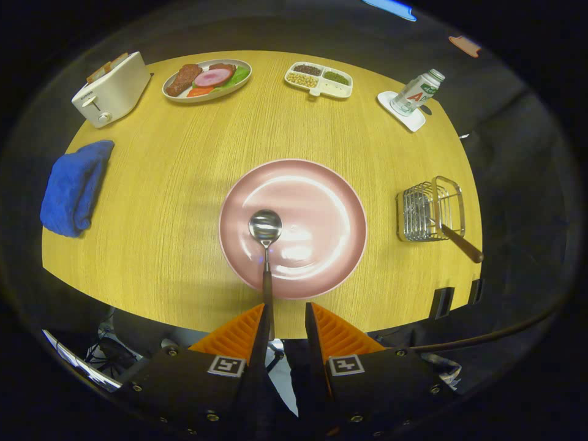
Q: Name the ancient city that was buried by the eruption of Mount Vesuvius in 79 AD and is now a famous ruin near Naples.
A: Pompeii
Q: How distant is the pink plate near 322,202 from the divided dish near 320,80, in mm? Just the number.
A: 349
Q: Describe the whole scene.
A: A wooden-topped table is seen from above through a wide-angle lens, with a gripper with orange fingers at the bottom edge. A plate with a spoon on it sits in the middle, surrounded by a toaster, a blue cloth, a platter of food, a sectioned dish, a can and a wire basket. The area around the table is dark.
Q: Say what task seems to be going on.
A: The gripper seems to be picking up or setting down a spoon at the plate.
Q: How far is the surface at 274,220 located from the white coaster near 402,113, in mm? Just the number.
A: 462
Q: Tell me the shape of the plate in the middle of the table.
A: The plate is round.
